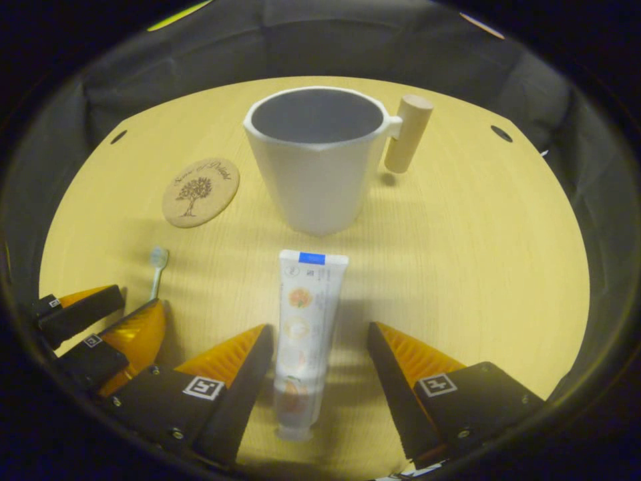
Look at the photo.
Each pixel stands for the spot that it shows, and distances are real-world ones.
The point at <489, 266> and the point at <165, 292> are 309 mm apart.
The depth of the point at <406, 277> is 162 mm.
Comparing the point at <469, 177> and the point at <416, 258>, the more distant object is the point at <469, 177>.
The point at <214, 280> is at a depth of 160 mm.
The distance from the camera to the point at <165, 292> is 154 mm.
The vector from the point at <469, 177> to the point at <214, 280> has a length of 302 mm.
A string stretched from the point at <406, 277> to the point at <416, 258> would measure 21 mm.
